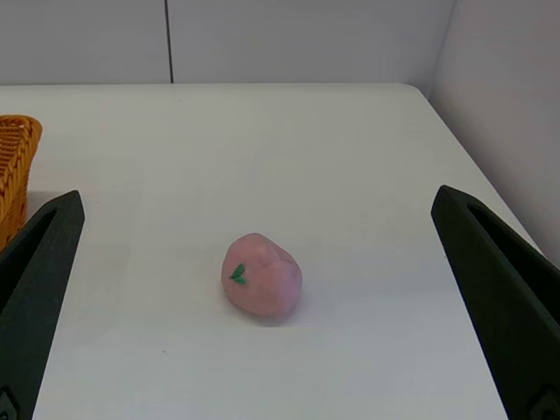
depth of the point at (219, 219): 17.7in
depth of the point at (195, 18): 25.5in
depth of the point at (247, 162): 21.1in
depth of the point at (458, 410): 12.1in
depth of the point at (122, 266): 15.3in
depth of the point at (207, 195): 18.9in
